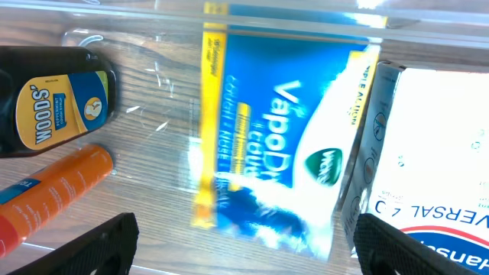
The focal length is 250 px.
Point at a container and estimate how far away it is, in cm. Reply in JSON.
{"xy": [289, 21], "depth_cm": 14.2}
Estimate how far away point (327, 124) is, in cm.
12.0
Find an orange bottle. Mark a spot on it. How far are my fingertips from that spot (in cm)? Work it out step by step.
Where the fingertips would meet: at (241, 227), depth ≈ 9.5 cm
Orange bottle: at (53, 194), depth ≈ 13.9 cm
Ahead = object depth − fingertip depth = 13.9 − 9.5 = 4.4 cm
Right of the fingertips ≈ -10.7 cm
Down from the fingertips ≈ -0.2 cm
Total distance = √(ahead² + right² + down²) = √(4.4² + (-10.7)² + (-0.2)²) = 11.6 cm
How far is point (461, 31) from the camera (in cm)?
13.2
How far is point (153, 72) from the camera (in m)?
0.16
